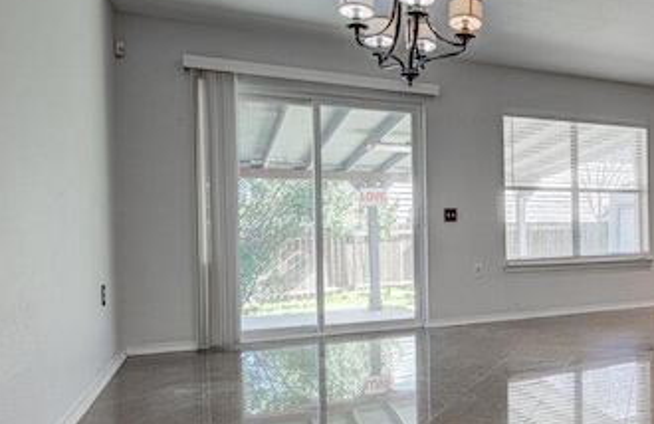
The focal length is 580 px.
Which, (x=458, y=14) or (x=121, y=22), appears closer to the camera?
(x=458, y=14)

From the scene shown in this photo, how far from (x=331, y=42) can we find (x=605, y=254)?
13.5 ft

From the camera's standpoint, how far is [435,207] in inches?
243

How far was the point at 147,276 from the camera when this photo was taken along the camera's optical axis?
17.5 feet

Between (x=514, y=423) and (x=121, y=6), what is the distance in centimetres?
461

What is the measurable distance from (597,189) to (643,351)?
317 cm

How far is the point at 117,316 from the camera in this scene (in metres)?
5.14

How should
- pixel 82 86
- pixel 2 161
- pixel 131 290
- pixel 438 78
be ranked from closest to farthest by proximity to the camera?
1. pixel 2 161
2. pixel 82 86
3. pixel 131 290
4. pixel 438 78

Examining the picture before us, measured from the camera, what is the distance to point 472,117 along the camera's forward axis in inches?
251

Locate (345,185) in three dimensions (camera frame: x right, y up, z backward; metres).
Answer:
(0.23, 0.25, -5.88)

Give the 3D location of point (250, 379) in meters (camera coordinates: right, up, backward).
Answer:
(-0.51, -1.17, -4.06)

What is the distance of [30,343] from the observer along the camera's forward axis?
2.60 m

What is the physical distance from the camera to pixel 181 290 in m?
5.39

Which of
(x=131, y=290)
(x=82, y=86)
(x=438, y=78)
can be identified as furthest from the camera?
(x=438, y=78)

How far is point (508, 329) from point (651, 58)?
3.40m

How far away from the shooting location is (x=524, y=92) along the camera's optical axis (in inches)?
261

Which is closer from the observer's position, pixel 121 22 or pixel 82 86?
pixel 82 86

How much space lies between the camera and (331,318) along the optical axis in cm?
576

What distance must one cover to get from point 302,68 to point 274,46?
0.31m

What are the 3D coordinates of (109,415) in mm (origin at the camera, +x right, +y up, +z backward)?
(-1174, -1140, -3349)

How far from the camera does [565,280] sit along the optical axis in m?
6.59

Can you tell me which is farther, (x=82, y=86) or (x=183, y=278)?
(x=183, y=278)

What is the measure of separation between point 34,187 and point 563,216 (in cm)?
567
